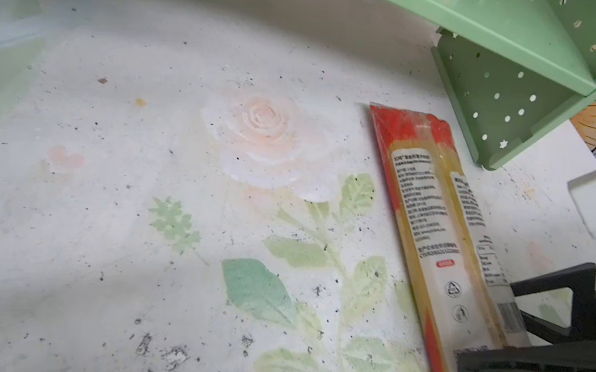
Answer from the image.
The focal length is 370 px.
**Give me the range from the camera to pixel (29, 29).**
24.1 cm, roughly.

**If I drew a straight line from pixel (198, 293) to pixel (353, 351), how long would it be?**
About 10.1 cm, straight-line.

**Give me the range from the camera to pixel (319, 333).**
Somewhere near 22.3 cm.

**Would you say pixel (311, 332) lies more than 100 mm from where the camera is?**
Yes

